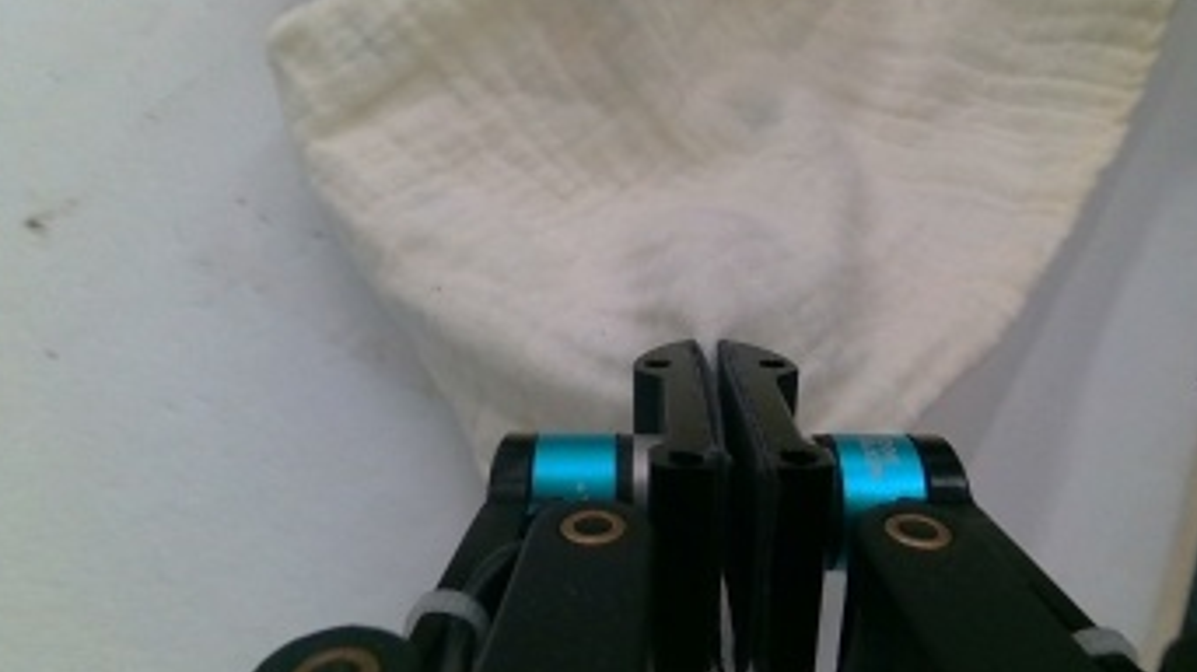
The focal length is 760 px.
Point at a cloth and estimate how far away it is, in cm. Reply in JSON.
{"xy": [652, 148], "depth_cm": 18.7}
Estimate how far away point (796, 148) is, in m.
0.186
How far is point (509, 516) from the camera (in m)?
0.083
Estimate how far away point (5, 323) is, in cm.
17.7
